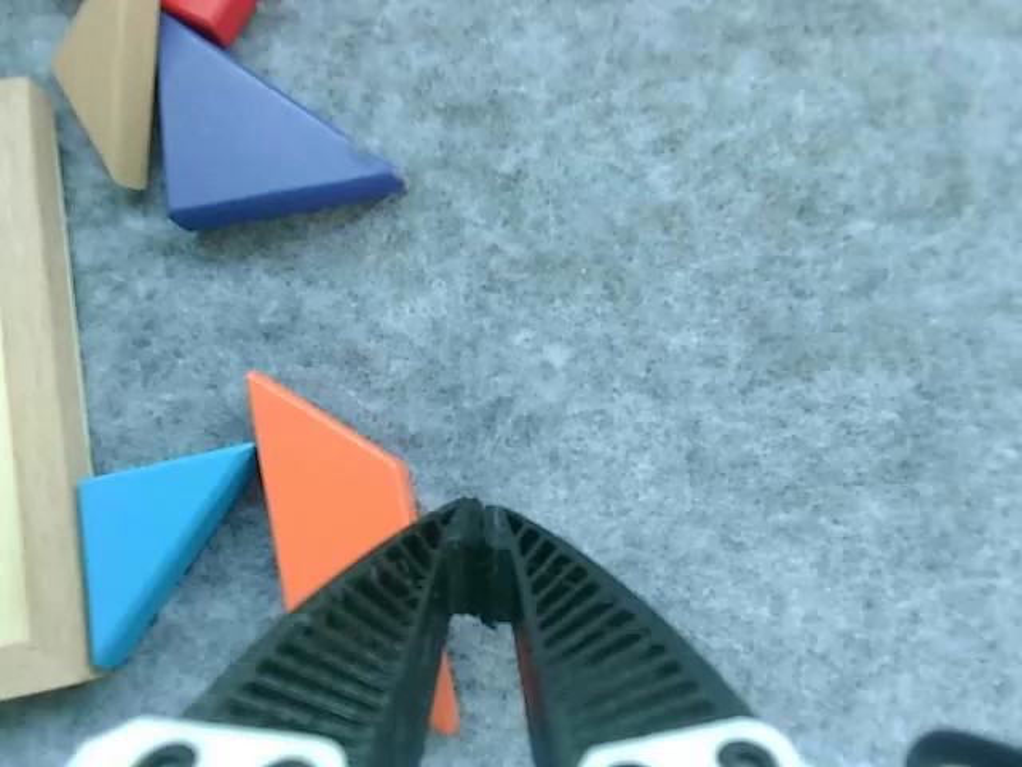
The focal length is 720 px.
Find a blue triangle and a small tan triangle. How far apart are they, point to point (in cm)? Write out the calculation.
Blue triangle: at (146, 536), depth: about 12.9 cm
Small tan triangle: at (112, 66), depth: about 14.4 cm
Difference in the image plane: about 9.2 cm
Depth difference = 14.4 - 12.9 = 1.5 cm
Straight-line distance = sqrt(difference in the image plane^2 + depth difference^2) = sqrt(9.2^2 + 1.5^2) = 9.3 cm
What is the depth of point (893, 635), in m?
0.132
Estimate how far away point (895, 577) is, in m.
0.133
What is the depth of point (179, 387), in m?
0.142
